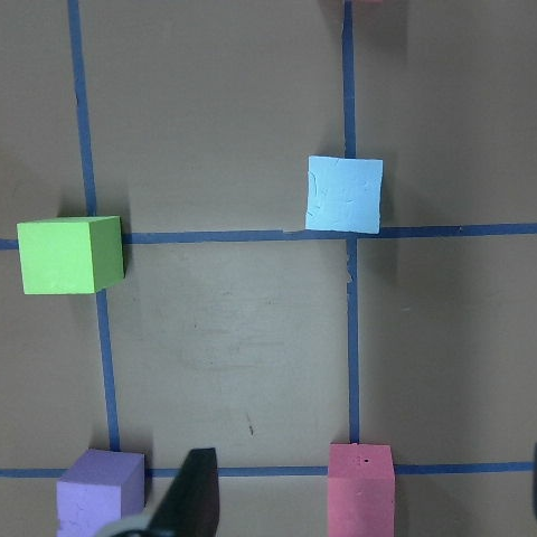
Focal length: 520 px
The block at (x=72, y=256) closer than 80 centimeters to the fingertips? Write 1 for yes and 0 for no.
1
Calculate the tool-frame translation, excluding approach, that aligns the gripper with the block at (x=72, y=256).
23.0 centimeters to the left and 3.8 centimeters up
